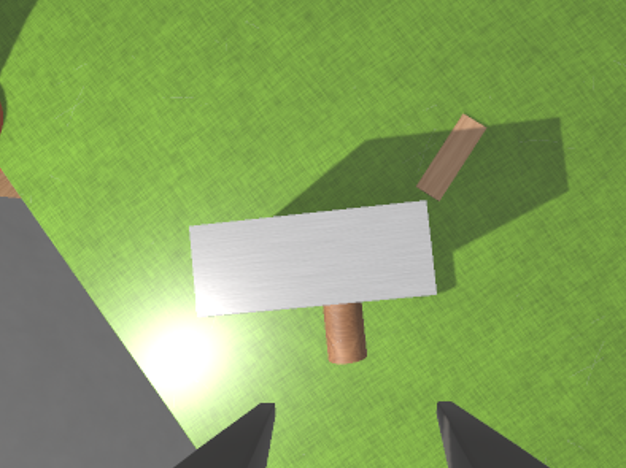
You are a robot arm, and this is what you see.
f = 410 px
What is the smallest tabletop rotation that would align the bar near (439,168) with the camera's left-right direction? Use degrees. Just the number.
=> 57
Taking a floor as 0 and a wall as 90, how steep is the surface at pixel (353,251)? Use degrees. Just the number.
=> 0
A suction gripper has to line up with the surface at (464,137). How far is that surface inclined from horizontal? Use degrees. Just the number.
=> 0
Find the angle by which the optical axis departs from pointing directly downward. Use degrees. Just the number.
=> 9
